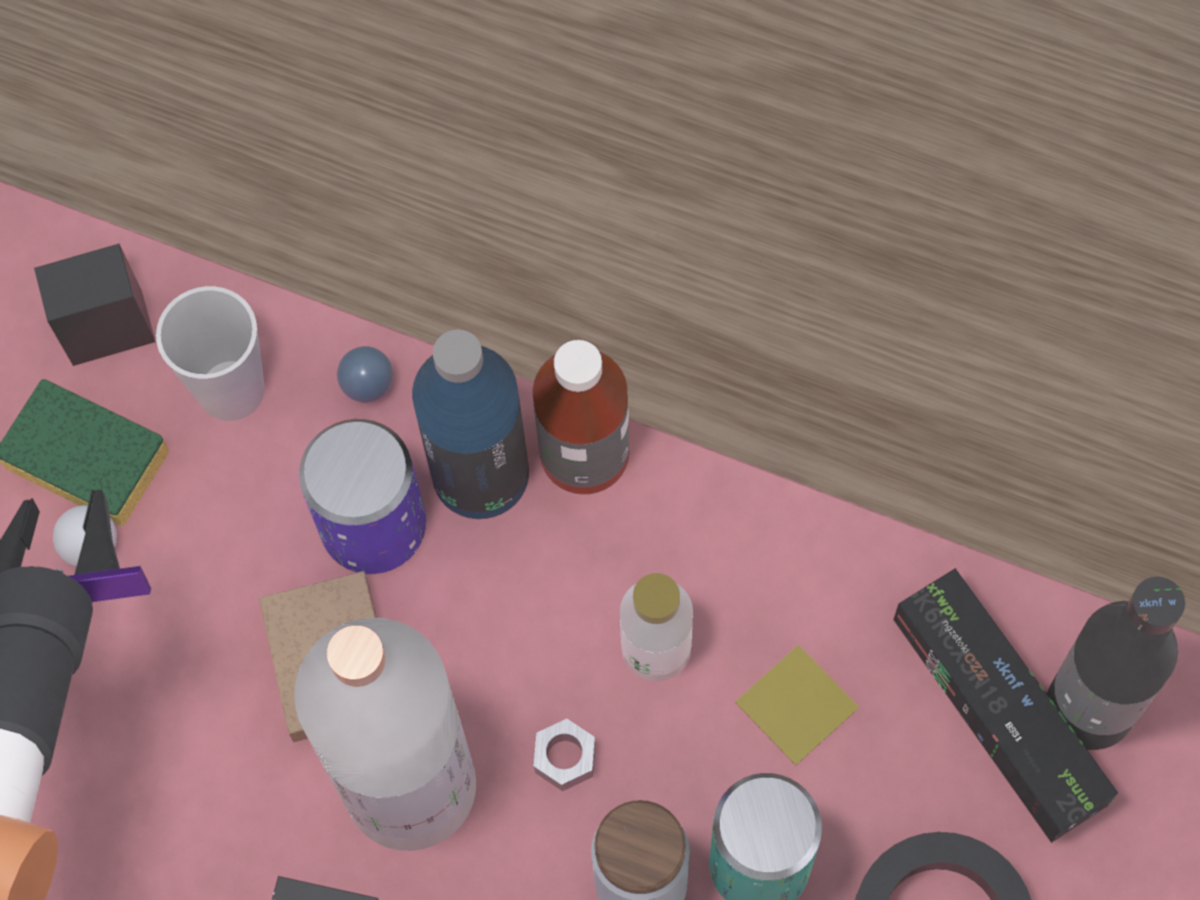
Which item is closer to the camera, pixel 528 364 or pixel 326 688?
pixel 326 688

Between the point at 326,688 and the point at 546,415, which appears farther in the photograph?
the point at 546,415

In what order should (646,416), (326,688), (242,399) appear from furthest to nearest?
(646,416), (242,399), (326,688)

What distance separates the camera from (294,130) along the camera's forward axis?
271.2cm

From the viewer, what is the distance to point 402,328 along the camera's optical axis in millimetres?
2619

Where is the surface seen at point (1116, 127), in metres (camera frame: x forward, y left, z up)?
(2.691, -0.587, 0.366)

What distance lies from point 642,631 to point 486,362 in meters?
0.199

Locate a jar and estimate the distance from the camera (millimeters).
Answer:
[640, 854], 1428 millimeters

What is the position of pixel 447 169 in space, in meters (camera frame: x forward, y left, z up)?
(2.690, 0.173, 0.319)

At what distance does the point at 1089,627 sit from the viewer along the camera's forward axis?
1450mm

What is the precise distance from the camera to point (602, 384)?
152.6cm

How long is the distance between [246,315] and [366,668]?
0.400m

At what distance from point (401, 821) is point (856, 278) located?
1.295 m

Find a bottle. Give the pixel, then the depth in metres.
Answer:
(1119, 663), 1.425 metres

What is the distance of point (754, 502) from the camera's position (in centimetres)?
164.0

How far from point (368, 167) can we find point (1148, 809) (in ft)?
4.630

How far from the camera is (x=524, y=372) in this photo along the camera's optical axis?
2597mm

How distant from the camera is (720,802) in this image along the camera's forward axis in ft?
4.735

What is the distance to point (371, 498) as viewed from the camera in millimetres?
1530
